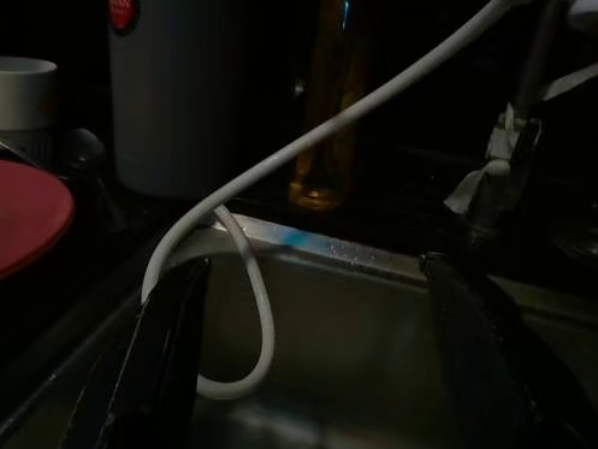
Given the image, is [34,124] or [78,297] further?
[34,124]

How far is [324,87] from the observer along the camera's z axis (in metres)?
0.40

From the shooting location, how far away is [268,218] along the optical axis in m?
0.45

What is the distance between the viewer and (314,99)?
16.14 inches

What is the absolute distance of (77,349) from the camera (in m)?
0.29

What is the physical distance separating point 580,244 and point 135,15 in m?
0.42

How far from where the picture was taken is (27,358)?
0.26m

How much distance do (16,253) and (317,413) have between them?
0.31 meters

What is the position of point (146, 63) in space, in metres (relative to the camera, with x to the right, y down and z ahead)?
(-0.120, -0.127, 0.370)

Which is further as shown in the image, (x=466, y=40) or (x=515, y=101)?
(x=515, y=101)

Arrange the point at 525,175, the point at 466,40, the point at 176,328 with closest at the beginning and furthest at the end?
the point at 176,328 < the point at 466,40 < the point at 525,175

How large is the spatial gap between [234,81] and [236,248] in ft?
0.47

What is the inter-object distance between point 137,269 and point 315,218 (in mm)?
169

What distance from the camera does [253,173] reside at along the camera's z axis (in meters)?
0.37

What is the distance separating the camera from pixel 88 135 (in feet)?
1.59

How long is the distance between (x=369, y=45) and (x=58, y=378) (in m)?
0.32

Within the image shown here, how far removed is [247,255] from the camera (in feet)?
1.37

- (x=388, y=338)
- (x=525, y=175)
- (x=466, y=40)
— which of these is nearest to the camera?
(x=466, y=40)

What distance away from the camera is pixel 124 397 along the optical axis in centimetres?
6.6

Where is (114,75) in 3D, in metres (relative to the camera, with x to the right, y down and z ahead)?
(-0.155, -0.126, 0.397)

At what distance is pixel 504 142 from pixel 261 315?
242mm

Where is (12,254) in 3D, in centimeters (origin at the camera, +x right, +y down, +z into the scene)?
(-16.4, 1.7, 27.2)

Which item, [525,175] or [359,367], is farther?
[359,367]
